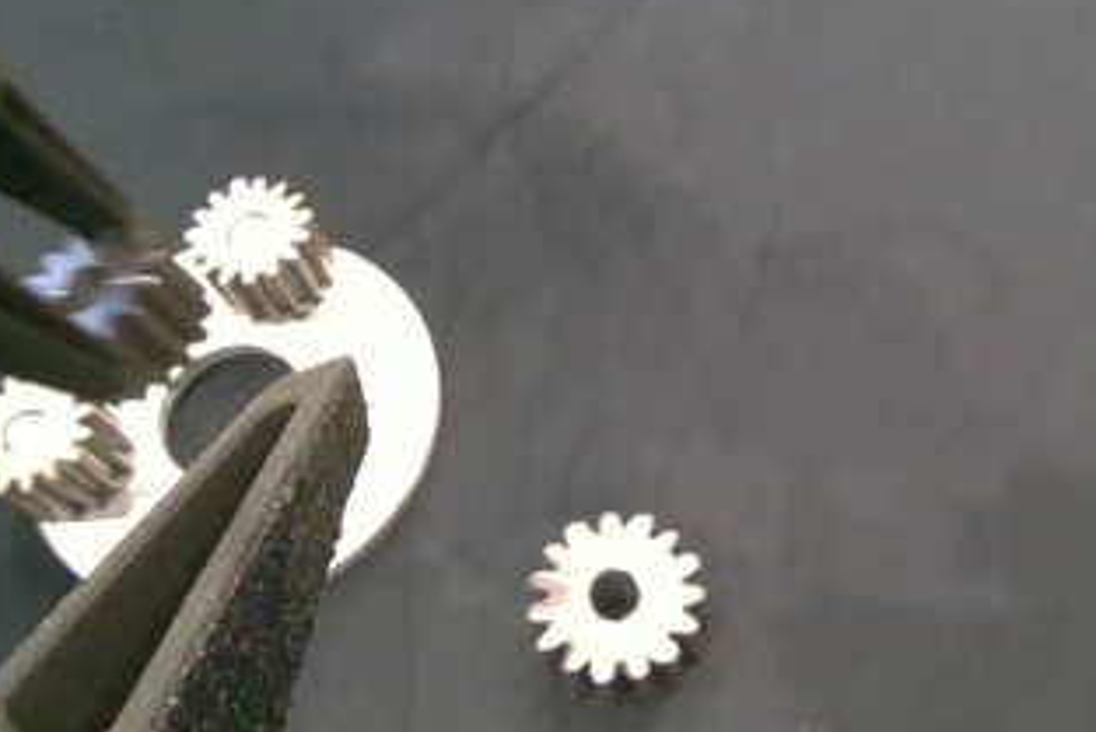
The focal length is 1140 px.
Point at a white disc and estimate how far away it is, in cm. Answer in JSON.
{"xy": [369, 323], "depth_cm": 39.5}
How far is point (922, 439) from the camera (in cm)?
37.5
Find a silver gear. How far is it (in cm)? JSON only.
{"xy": [618, 586], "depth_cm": 33.7}
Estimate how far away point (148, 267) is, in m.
0.31
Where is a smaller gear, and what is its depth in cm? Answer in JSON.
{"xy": [257, 246], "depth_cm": 37.3}
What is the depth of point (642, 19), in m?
0.46
